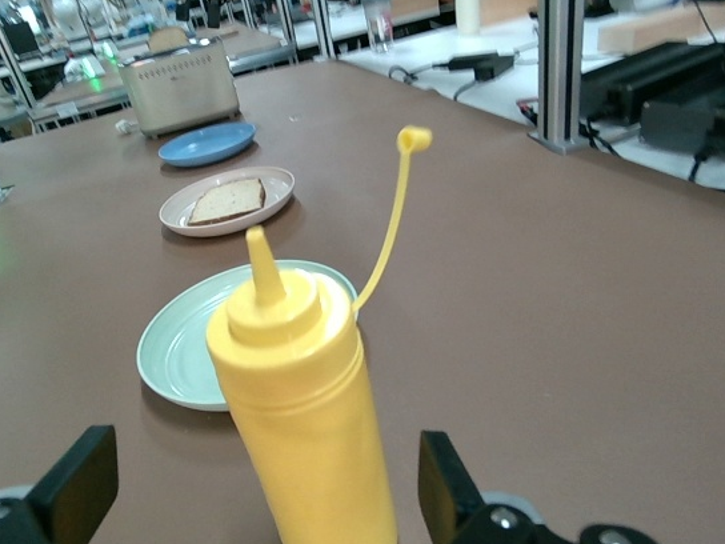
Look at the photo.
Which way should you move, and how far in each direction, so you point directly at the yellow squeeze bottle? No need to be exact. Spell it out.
Three millimetres to the right, twenty-four millimetres up.
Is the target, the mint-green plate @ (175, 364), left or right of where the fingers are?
Left.
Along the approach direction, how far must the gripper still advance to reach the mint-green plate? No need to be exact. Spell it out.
Two hundred seventy-six millimetres.
